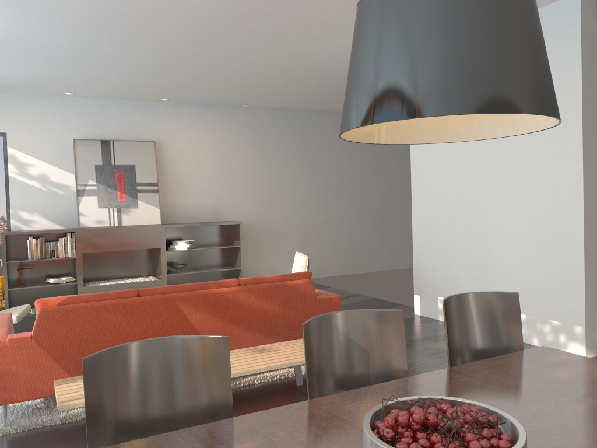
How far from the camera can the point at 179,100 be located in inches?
329

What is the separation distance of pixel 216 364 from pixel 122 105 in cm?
720

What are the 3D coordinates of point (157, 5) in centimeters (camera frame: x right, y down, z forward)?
(-120, -182, 441)

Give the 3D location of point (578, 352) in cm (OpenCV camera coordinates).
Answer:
(246, 117, 455)

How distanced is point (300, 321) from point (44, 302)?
6.27 ft

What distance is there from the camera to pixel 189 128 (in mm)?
8665

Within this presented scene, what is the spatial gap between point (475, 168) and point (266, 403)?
334cm

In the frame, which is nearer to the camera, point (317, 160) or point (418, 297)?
point (418, 297)

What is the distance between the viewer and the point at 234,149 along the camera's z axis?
9029mm

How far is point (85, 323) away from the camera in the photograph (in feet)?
11.3

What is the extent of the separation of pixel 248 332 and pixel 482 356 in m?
2.03

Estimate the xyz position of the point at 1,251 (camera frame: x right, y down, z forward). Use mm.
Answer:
(-4299, 466, 7481)

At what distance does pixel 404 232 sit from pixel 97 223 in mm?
6070

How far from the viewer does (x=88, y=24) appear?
481cm

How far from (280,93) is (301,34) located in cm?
281

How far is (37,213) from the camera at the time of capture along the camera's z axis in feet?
25.0

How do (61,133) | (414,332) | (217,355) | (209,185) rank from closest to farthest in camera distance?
(217,355), (414,332), (61,133), (209,185)

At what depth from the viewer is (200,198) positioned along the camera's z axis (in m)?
8.77

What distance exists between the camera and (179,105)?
858 cm

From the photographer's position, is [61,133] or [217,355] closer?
[217,355]

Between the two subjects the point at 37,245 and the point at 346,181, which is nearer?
the point at 37,245

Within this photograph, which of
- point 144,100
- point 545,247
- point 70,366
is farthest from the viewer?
point 144,100

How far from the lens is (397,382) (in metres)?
2.01
